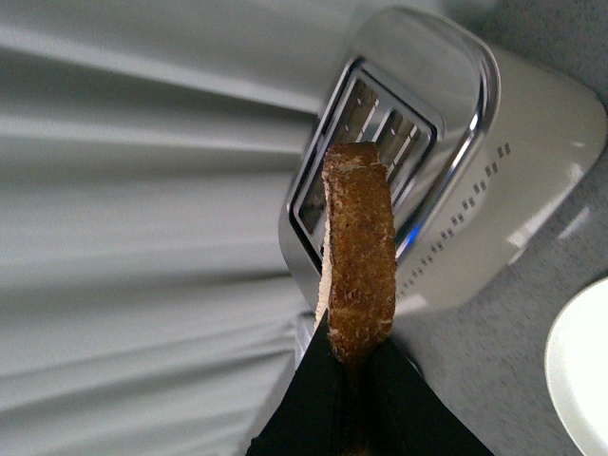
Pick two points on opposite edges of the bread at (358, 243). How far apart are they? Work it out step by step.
Real size ≈ 5.7 cm
Edge pixels: (353, 376), (362, 144)
Size in pixels = √((362 − 353)² + (376 − 144)²) = 232 px
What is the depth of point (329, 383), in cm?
7.0
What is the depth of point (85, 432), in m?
0.57
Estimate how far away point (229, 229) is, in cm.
44.4
